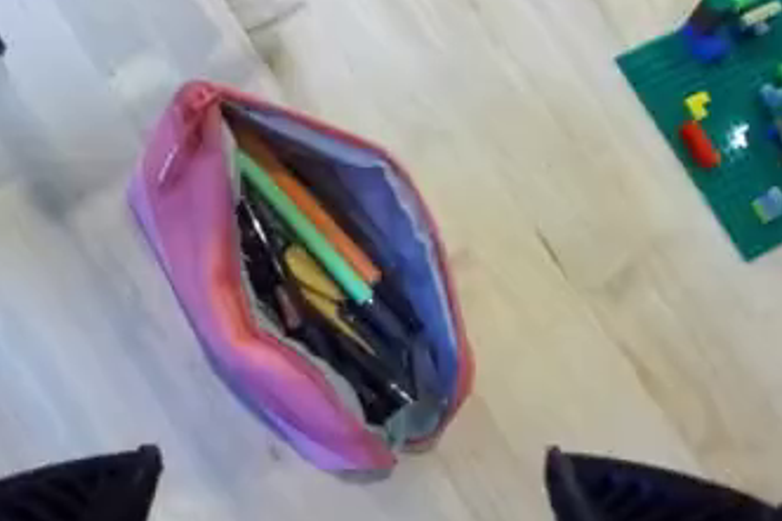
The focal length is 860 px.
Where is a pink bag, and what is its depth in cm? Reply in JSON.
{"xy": [290, 387], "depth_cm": 40.7}
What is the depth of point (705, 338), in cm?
53.4
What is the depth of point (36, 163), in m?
0.485
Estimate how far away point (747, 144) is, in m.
0.570
